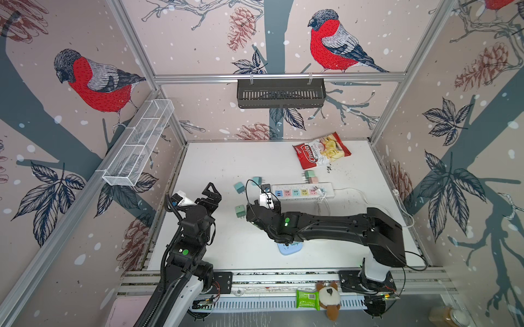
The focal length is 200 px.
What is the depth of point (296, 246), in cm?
81.0
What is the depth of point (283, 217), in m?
0.603
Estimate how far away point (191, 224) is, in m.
0.534
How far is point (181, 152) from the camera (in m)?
1.255
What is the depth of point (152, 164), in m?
0.978
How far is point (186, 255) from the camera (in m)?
0.539
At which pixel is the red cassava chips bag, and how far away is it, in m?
(323, 150), 1.105 m
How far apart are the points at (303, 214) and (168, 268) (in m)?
0.385
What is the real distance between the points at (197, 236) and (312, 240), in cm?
32.1
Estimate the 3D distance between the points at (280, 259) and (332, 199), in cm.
37.4
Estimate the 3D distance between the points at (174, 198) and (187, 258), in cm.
19.3
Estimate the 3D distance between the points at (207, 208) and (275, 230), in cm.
24.5
